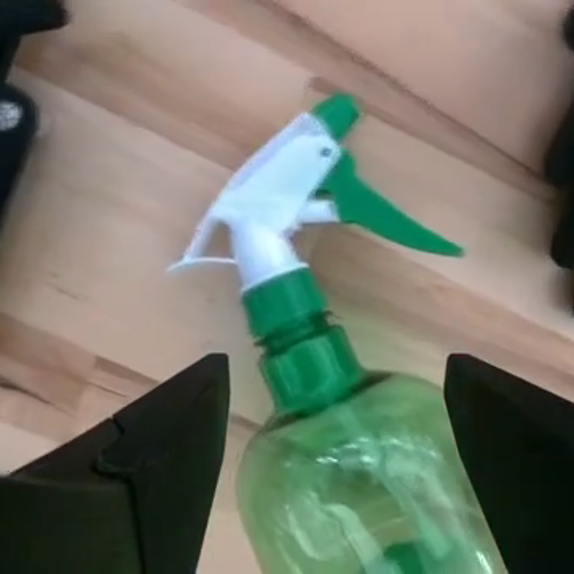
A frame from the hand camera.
does the translucent green plastic spray bottle fall within 10 cm of gripper tips
yes
